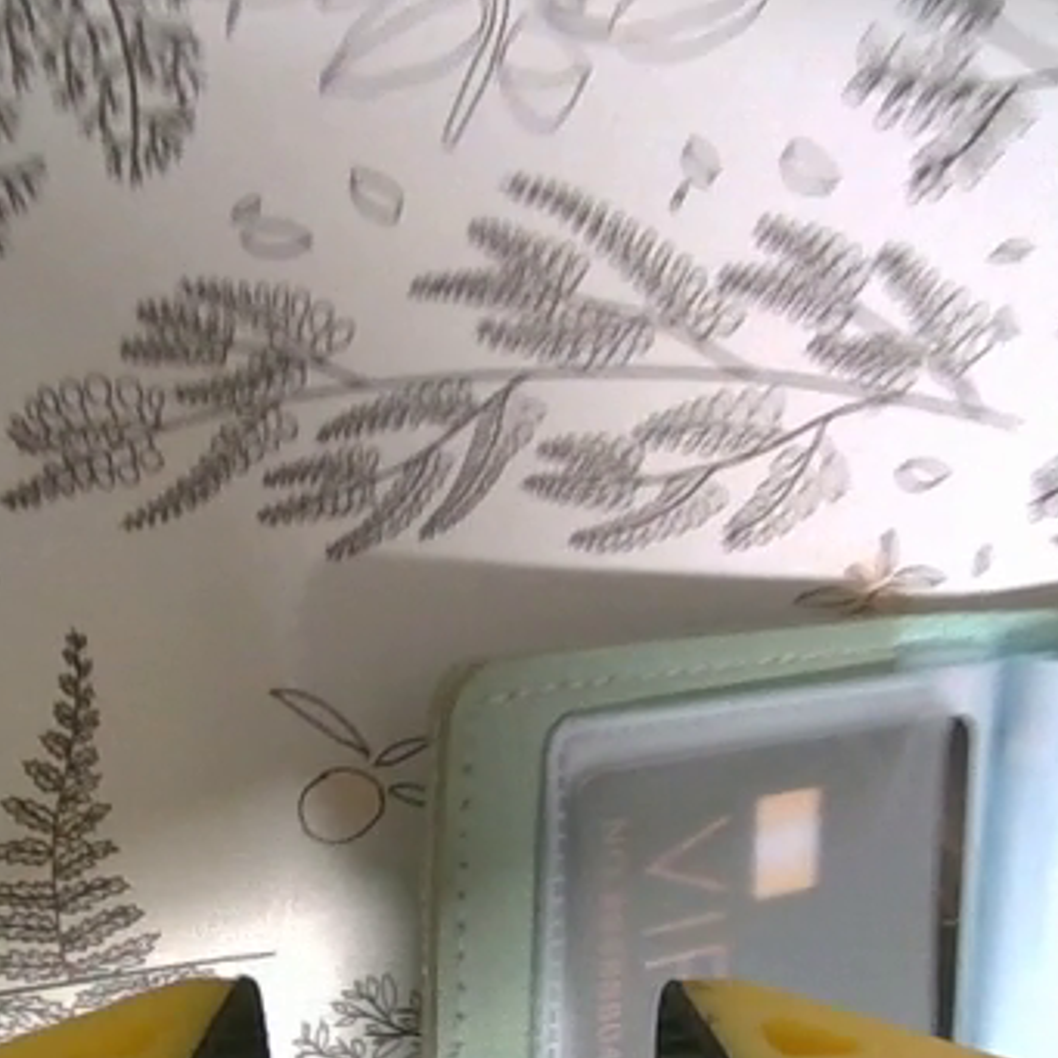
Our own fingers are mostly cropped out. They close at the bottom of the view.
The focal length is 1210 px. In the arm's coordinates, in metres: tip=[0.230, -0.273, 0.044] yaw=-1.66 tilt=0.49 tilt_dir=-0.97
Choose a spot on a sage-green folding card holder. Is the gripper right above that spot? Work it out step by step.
Sage-green folding card holder: pixel (501, 715)
Going straight down, the gripper lands at: (351, 894)
Error right in the image: about 0.012 m
Error up in the image: about 0.018 m
Image right, in the arm's axes = (cos(yaw), sin(yaw)) = (cos(-1.66), sin(-1.66)) = (-0.089, -0.996)
Image up, in the arm's axes = (-sin(yaw), cos(yaw)) = (0.996, -0.089)
Move = error right * image right + error up * image up = 0.012 * (-0.089, -0.996) + 0.018 * (0.996, -0.089) = (0.017, -0.014) m
Goal = tip + move = (0.230, -0.273) + (0.017, -0.014) = (0.247, -0.287) m
Length of the move = sqrt(0.017^2 + (-0.014)^2) = 0.022 m
Lined up (within 0.02 m)? 0.022 >= 0.02, so no
